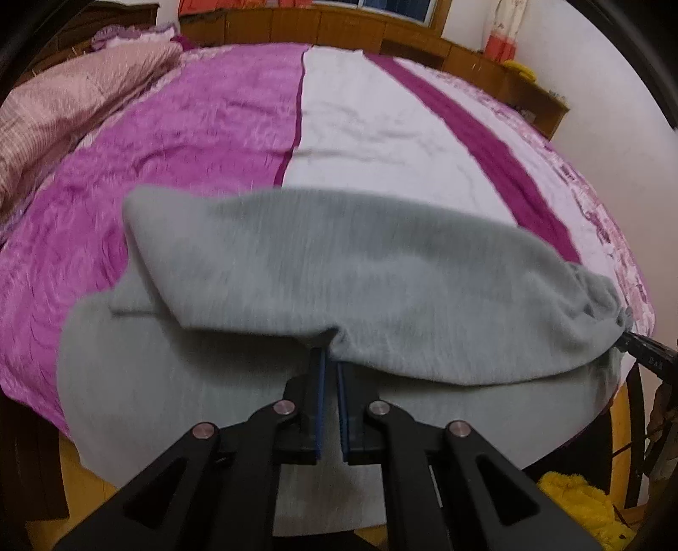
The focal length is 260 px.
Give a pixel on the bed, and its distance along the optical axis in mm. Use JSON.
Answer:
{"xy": [190, 140], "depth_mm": 261}

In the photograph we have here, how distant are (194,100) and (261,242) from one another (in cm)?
44.2

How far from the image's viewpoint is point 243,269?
14.1 cm

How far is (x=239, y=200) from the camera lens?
17.0 centimetres

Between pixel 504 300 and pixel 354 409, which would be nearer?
pixel 354 409

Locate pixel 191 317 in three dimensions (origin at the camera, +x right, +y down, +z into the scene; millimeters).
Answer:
(-66, 13, 113)

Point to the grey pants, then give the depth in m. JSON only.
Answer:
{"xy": [360, 271], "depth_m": 0.160}

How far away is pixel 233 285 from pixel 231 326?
0.023 metres

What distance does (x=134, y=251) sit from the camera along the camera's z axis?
5.77 inches

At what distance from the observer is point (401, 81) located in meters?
0.578

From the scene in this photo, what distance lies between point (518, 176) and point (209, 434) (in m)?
0.537

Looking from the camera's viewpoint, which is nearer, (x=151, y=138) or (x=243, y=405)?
(x=243, y=405)

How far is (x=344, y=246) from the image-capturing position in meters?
0.168

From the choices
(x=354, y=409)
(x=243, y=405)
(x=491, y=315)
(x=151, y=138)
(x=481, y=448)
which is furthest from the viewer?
(x=151, y=138)

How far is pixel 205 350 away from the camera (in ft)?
0.422

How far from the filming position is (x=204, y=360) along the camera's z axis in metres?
0.126

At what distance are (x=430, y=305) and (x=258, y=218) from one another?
12.6cm

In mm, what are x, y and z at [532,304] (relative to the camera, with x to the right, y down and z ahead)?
(167, 12, 163)

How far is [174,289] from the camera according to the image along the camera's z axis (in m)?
0.117
